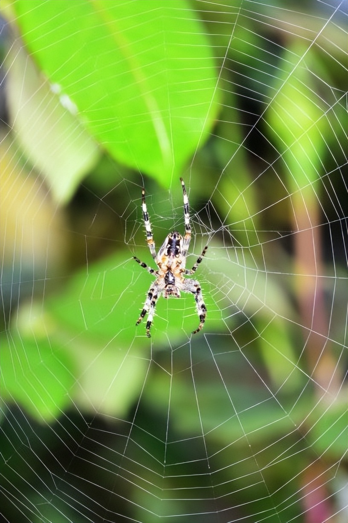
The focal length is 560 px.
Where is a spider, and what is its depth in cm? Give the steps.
Location: (170, 267)
Opposite edges: (180, 179), (192, 333)
Span in the image = √((192 − 180)² + (333 − 179)²) = 154 px
Actual span ≈ 3.2 cm
Depth = focal length × actual span / span in the image = 560 × 3.2 / 154 = 11.6 cm
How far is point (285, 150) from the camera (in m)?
0.079
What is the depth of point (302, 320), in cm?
8.4
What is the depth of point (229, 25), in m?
0.077
